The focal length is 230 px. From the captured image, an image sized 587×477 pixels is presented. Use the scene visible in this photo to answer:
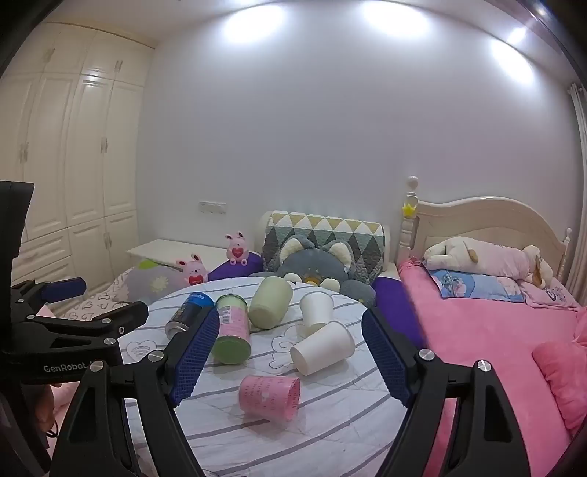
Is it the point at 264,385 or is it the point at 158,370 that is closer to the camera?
the point at 158,370

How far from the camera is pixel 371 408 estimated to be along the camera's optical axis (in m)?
0.251

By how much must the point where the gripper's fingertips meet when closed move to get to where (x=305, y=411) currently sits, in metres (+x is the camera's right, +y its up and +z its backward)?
(0.021, -0.182, -0.124)

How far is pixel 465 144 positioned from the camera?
95.9cm

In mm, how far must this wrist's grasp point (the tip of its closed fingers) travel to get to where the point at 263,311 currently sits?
308

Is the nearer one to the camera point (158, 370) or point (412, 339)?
point (158, 370)

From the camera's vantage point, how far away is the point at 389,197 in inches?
47.66

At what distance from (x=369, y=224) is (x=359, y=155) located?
0.407m

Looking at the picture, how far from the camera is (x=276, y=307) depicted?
436 millimetres

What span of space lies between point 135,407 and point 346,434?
291 mm

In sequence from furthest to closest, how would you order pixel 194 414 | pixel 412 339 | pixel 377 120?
pixel 377 120, pixel 412 339, pixel 194 414

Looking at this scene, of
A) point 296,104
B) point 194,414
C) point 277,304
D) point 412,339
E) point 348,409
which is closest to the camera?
point 194,414

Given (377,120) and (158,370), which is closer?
(158,370)

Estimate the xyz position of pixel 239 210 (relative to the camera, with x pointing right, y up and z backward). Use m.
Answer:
(-0.347, 0.283, -1.507)

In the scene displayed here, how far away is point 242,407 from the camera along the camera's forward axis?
0.761 feet

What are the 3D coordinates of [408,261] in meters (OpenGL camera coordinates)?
(0.710, -0.058, -1.219)

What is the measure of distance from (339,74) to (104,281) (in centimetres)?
241.8

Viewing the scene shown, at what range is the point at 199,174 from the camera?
1.515m

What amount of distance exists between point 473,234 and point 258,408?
4.976ft

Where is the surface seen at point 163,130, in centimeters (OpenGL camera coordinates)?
(-106.0, 101.5, -149.3)

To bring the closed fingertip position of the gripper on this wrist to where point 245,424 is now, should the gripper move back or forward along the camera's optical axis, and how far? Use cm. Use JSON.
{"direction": "forward", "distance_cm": 9.8}

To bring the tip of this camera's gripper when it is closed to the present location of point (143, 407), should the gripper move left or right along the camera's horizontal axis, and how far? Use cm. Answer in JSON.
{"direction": "left", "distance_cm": 4.8}

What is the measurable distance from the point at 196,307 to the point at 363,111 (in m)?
1.310

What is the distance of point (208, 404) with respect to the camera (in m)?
0.249

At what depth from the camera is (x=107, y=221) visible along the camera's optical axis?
148.7 cm

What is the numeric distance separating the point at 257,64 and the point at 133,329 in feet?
5.568

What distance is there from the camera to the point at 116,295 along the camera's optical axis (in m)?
1.133
